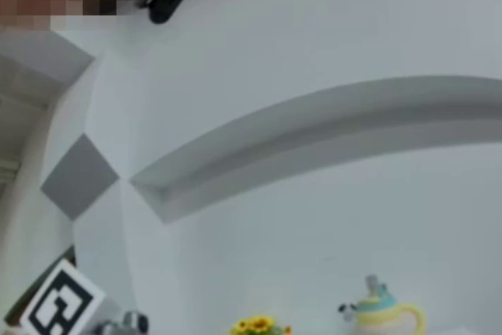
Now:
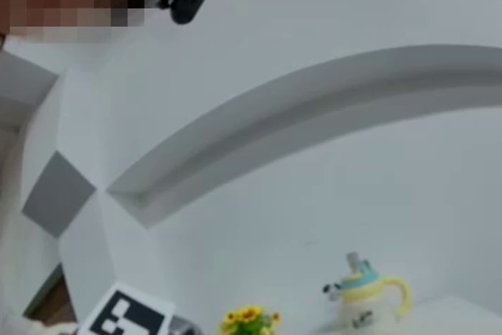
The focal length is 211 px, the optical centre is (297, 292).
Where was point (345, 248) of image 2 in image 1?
[364, 270]
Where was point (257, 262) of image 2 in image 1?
[273, 272]
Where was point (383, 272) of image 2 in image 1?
[400, 299]
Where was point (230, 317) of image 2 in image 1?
[242, 325]
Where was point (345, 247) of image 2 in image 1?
[364, 268]
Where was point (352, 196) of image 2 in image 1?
[376, 218]
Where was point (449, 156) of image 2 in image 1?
[474, 188]
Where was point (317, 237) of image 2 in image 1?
[337, 255]
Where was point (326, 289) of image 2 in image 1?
[341, 308]
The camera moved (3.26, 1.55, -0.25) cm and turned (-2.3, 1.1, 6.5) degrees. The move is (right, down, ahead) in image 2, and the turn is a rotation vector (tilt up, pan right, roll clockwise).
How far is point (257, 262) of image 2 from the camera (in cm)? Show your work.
Match in image 1: (273, 272)
Lens distortion: small
Without the rotation = (273, 272) rotated by (2.3, -1.1, -6.5) degrees = (266, 266)
Disparity in x = 266 - 257 = 9 px, too small to triangulate
Estimated depth ≈ 65.6 cm
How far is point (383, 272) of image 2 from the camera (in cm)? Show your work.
Match in image 1: (400, 299)
Lens distortion: too large to triangulate
Estimated depth ≈ 60.3 cm
